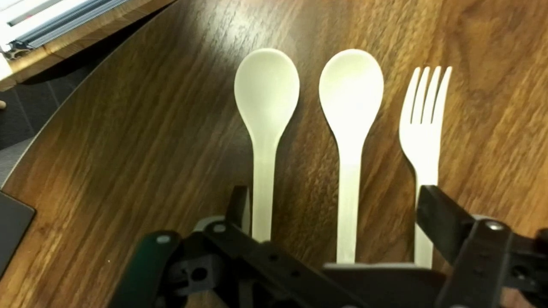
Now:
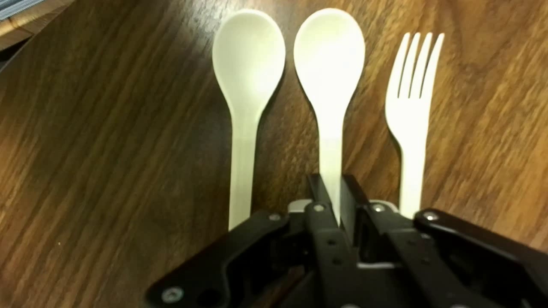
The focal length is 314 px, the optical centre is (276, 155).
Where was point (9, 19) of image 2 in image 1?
[43, 46]
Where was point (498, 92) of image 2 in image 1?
[505, 115]
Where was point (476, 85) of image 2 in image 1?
[484, 109]
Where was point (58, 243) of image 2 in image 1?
[108, 260]
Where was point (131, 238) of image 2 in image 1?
hidden
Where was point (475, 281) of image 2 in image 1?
on the gripper
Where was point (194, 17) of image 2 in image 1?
[224, 57]
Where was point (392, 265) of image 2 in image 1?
on the gripper
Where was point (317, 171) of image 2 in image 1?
[336, 193]
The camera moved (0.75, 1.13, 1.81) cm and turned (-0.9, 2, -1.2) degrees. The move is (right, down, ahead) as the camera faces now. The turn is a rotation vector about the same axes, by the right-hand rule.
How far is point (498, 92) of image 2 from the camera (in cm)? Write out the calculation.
In image 1: (505, 115)
Lens distortion: small
With the camera's turn undone = (505, 115) rotated by (0.9, -2, 1.2) degrees = (490, 116)
Disparity in y = 116 − 92 = 24 px
Pixels from centre = 116 − 155 = -39 px
Depth = (focal length × move down − pixels from centre × move ahead) ÷ disparity = (314 × 1.13 − (-39) × 1.81) ÷ 24 = (354.82 − (-70.59)) ÷ 24 = 425.41 ÷ 24 = 17.7 cm
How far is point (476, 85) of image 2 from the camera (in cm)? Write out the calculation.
In image 1: (484, 109)
Lens distortion: small
With the camera's turn undone = (484, 109) rotated by (0.9, -2, 1.2) degrees = (470, 109)
Disparity in y = 109 − 85 = 24 px
Pixels from centre = 109 − 155 = -46 px
Depth = (focal length × move down − pixels from centre × move ahead) ÷ disparity = (314 × 1.13 − (-46) × 1.81) ÷ 24 = (354.82 − (-83.26)) ÷ 24 = 438.08 ÷ 24 = 18.3 cm
